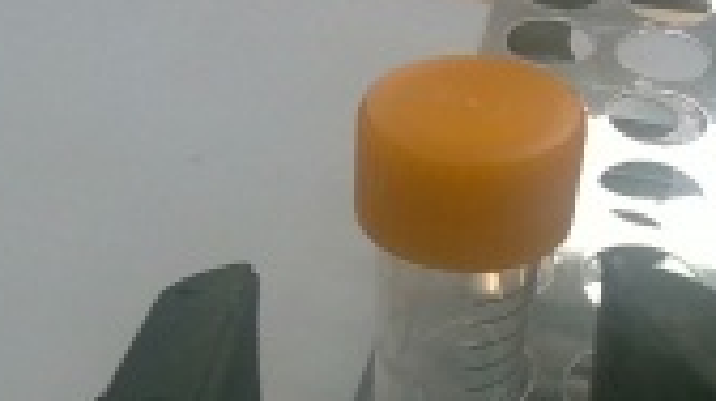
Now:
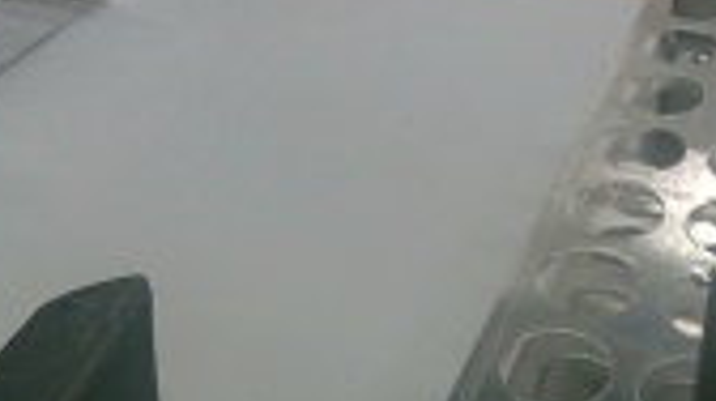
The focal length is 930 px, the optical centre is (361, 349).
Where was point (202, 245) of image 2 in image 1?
out of view
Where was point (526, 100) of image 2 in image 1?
[340, 127]
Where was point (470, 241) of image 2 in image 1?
[280, 319]
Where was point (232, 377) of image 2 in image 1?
out of view
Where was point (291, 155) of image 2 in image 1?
[51, 206]
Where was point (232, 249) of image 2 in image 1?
out of view
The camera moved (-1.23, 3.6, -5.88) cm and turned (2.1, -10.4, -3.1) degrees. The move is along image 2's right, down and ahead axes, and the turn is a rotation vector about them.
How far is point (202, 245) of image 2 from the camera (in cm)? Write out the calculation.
In image 1: out of view, so can't triangulate
Depth by eye ~ 31.0 cm
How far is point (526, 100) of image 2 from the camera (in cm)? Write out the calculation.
In image 1: (340, 127)
Lens distortion: small
With the camera's turn undone = (340, 127) rotated by (-2.1, 10.4, 3.1) degrees = (521, 164)
Parallax in y = 164 - 100 = 64 px
Pixels from centre = 164 - 349 = -185 px
Depth = (focal length * move down - pixels from centre * move ahead) / parallax = (930 * 3.6 - (-185) * (-5.88)) / 64 = (3348 - 1087.8) / 64 = 2260.2 / 64 = 35.3 cm
